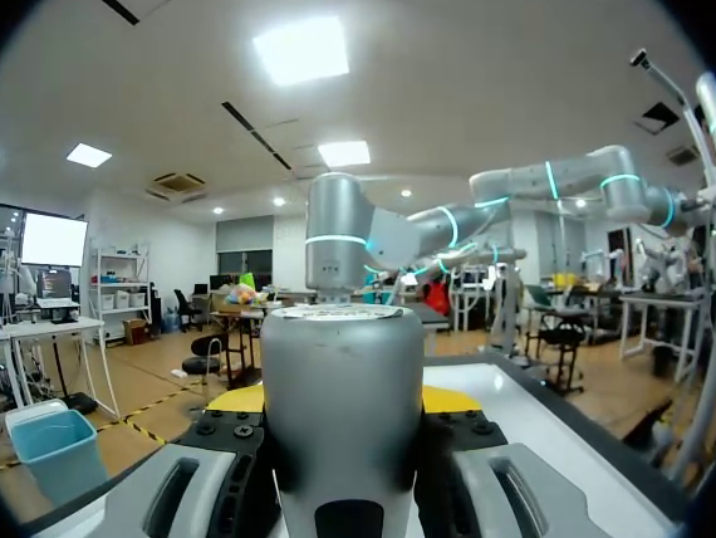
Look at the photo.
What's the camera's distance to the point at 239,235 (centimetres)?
The range from the camera to the point at 239,235 is 523.3 cm.
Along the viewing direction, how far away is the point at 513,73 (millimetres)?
The estimated depth of the point at 513,73 from the camera is 1473 mm.
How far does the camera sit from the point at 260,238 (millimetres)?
The z-distance from the camera to the point at 260,238 is 5193 mm.
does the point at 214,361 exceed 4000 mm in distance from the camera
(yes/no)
No
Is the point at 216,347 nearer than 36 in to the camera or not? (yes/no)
No
